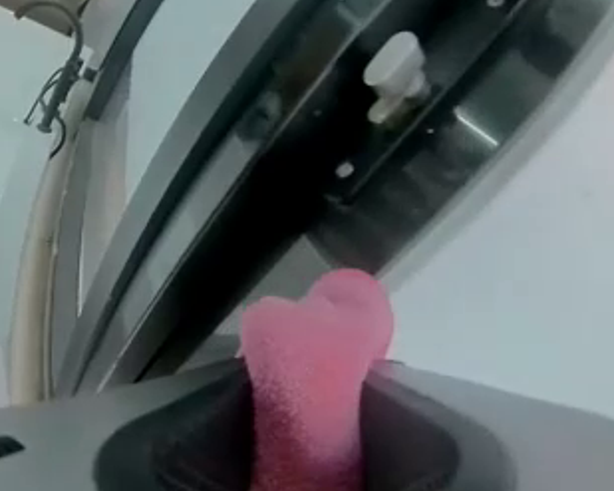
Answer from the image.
What's the distance to the point at (98, 293) from the camera position in cm?
Answer:
26.4
Please compute the straight-line distance between the point at (167, 293) and the point at (90, 247). [cm]
Answer:
88.4
Farther one, the point at (314, 342) or the point at (167, 293)?
Answer:
point at (167, 293)
Roughly how far is the point at (314, 342) from the point at (98, 293) in the actual scene in cm?
Answer:
26.7
